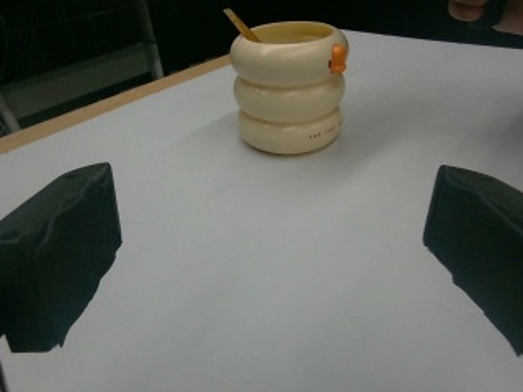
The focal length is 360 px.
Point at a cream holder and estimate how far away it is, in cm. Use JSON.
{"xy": [288, 67], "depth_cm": 28.0}
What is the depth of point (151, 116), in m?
0.44
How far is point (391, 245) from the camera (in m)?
0.24
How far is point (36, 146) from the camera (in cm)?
39.3
